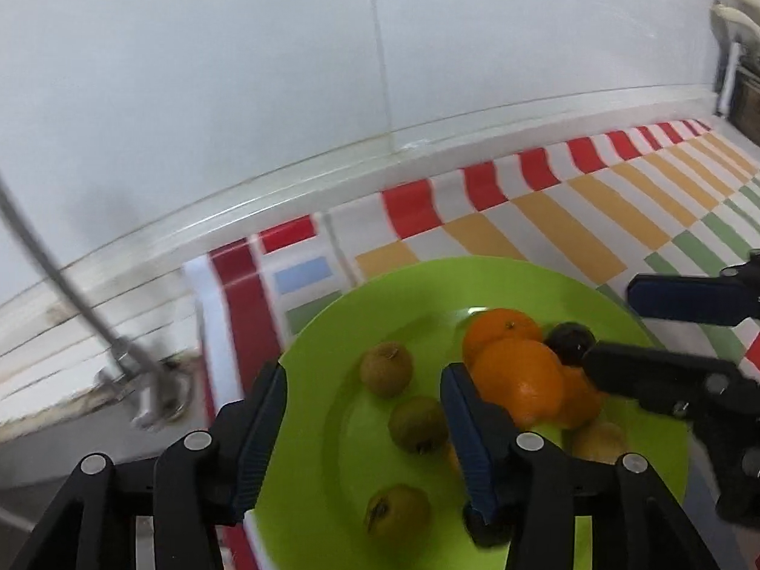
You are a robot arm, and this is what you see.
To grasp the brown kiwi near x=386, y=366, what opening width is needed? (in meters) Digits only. 0.028
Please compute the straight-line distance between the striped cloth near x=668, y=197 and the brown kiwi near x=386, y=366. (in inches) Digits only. 13.2
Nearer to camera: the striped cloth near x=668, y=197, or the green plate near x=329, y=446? green plate
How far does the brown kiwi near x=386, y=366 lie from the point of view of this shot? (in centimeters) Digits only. 18.0
